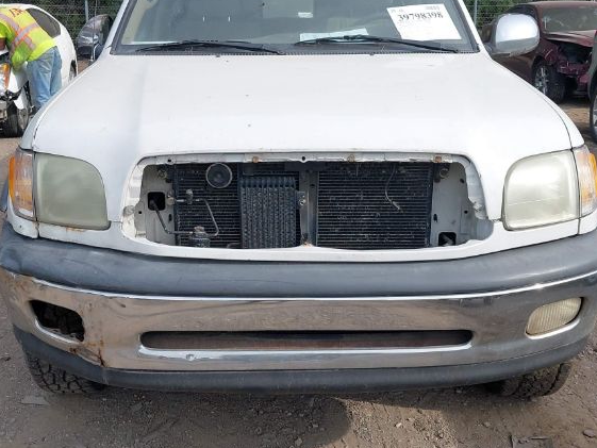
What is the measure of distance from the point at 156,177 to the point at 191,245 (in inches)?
10.2

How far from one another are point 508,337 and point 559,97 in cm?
892

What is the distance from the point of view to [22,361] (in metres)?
3.50

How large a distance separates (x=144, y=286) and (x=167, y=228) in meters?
0.33

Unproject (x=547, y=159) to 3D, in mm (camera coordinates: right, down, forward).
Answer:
(835, -219, 2538)

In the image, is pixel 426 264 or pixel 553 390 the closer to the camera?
pixel 426 264

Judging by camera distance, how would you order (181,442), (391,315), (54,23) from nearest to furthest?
(391,315)
(181,442)
(54,23)

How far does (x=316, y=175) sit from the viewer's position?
2.52 metres

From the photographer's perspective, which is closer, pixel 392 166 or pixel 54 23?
pixel 392 166

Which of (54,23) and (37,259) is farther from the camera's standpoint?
(54,23)

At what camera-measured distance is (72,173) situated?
2475 millimetres

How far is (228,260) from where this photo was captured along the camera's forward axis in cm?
238

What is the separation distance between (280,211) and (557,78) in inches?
353

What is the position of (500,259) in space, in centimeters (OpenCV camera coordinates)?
(64, 11, 241)

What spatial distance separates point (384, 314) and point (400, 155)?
51 centimetres

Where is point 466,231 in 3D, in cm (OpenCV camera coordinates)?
(57, 2, 256)

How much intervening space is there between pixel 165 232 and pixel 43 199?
422mm

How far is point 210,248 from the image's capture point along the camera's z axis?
242 centimetres

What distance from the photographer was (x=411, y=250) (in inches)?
94.5

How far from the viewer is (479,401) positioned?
316 centimetres

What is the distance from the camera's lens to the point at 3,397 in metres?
3.20

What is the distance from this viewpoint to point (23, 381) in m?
3.33

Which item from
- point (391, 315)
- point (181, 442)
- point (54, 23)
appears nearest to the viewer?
point (391, 315)
